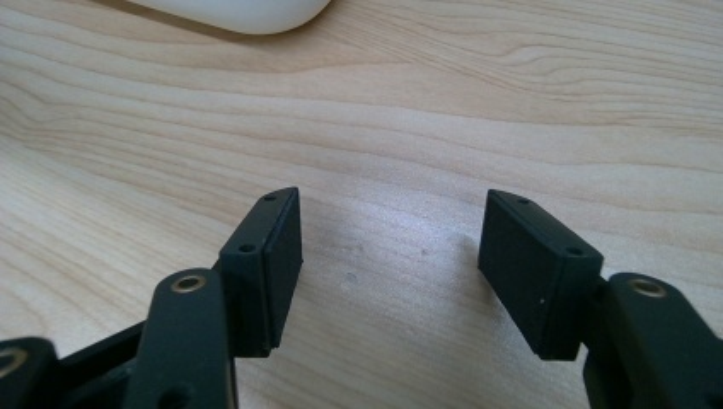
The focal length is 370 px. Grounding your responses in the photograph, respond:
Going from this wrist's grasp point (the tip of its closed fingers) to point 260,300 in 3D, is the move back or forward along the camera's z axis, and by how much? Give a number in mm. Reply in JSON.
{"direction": "back", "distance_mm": 44}

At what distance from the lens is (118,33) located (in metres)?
0.156

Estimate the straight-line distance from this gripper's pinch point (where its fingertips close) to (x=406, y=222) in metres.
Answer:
0.006

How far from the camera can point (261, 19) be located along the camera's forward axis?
0.135 meters

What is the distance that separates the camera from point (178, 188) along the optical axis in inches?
4.82

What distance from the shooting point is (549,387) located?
0.095 m

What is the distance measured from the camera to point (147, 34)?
0.154m

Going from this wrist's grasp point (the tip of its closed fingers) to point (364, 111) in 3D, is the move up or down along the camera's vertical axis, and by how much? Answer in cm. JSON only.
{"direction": "up", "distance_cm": 4.0}

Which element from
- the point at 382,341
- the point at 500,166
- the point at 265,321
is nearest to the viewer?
the point at 265,321

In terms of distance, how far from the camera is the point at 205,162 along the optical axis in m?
0.127

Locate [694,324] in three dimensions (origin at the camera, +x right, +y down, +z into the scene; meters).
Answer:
(0.050, 0.018, 0.055)

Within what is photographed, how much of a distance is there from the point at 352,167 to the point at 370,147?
0.034ft

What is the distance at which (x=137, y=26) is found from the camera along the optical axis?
15.7cm

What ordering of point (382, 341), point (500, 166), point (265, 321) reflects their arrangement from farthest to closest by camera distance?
1. point (500, 166)
2. point (382, 341)
3. point (265, 321)

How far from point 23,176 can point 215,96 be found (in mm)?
70

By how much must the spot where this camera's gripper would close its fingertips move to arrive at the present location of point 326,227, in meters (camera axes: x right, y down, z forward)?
(-0.019, 0.001, 0.003)

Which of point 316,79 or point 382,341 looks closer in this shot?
point 382,341

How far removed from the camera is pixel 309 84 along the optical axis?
0.140 m

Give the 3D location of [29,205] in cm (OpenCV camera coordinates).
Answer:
(-10.9, 0.0, 12.1)

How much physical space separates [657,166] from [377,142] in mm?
93

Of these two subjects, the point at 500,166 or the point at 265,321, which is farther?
the point at 500,166

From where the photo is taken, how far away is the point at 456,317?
0.103 metres

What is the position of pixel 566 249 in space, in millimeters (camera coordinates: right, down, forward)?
(38, 8, 67)

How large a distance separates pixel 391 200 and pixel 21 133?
13.6cm

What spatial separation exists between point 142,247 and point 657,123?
177mm

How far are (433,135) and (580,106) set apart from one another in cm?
5.5
